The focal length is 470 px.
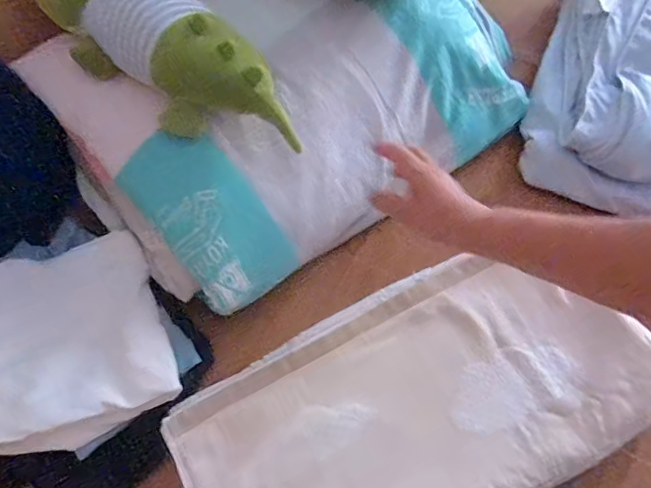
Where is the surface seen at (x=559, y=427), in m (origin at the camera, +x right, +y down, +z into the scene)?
(0.243, 0.191, 0.496)

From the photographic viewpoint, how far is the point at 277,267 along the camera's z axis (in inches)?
22.02

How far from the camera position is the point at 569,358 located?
0.528 m

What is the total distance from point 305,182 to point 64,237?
34.2cm

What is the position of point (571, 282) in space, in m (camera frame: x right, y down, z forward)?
(0.201, 0.032, 0.395)

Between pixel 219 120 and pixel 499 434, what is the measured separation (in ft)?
1.537

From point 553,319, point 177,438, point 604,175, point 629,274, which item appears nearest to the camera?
point 629,274

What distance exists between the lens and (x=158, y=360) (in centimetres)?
52.1

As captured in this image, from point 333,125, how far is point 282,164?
0.282 feet

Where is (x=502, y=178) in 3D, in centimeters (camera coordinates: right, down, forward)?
(25.2, -9.3, 69.2)

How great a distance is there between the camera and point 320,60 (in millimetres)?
622

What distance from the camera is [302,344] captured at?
0.555m

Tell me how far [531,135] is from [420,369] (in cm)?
35.9

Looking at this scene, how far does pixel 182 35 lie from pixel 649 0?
62.5 centimetres

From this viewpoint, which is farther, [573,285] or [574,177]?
[574,177]

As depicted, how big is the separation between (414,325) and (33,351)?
0.434 m

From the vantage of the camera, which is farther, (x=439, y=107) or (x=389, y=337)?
(x=439, y=107)

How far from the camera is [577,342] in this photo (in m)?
0.532

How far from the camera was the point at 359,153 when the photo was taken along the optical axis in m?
0.603

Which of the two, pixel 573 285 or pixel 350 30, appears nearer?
pixel 573 285

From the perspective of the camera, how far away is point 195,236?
0.520 meters

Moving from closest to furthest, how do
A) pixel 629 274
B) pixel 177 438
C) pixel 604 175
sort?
pixel 629 274 → pixel 177 438 → pixel 604 175

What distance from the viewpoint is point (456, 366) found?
54.0 centimetres
